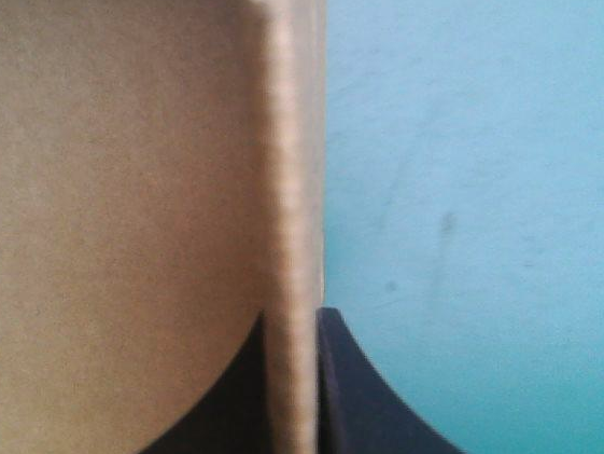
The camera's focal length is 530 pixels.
Q: Depth estimate for the surface at (409,331), please. Report lengths in mm. A rough figure will do.
A: about 257 mm
Q: I'd like the distance from the camera to the surface at (466,0). Report lengths in mm. A rough figure will do.
A: about 237 mm
Q: What is the Euclidean distance between the surface at (495,316) and the surface at (374,133)? Report lengths in mm. A rough figure will do.
A: about 106 mm
Q: Depth to the surface at (495,316), please. Report lengths in mm. A rough figure will do.
A: about 259 mm
Q: Give me the range from the camera to the surface at (374,133). Report lengths in mm. A rough figure will do.
A: about 243 mm
Q: How long would a straight line from the surface at (547,259) to the surface at (466,0) be? Report lengths in mm. A rough figure will do.
A: about 126 mm
Q: Guess how far the surface at (547,259) is from the lens. Report lengths in mm. A rough figure will do.
A: about 257 mm
